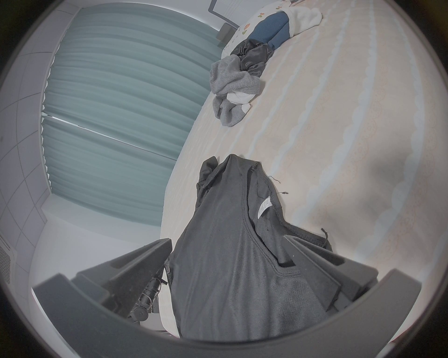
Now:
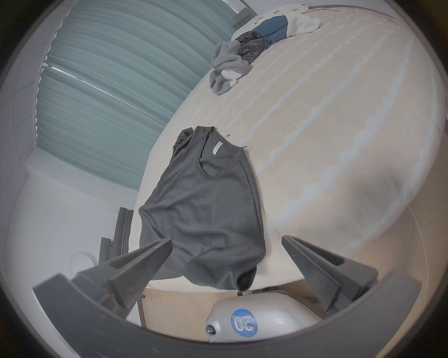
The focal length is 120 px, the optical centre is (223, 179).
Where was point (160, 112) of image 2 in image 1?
[167, 148]
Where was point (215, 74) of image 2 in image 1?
[219, 100]
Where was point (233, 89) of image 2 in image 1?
[250, 117]
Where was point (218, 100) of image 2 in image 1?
[233, 133]
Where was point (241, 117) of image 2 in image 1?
[282, 166]
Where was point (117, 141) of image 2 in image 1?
[131, 182]
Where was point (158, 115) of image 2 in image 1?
[166, 151]
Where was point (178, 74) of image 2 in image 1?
[178, 106]
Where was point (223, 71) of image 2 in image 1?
[229, 95]
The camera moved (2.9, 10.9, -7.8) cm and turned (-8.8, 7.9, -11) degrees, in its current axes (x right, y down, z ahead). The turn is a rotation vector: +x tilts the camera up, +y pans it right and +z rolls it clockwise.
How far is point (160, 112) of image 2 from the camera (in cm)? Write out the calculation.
In image 1: (167, 148)
Lens distortion: too large to triangulate
Depth by eye ≈ 136.4 cm
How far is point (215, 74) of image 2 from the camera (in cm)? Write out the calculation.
In image 1: (219, 100)
Lens distortion: too large to triangulate
Depth by eye ≈ 40.3 cm
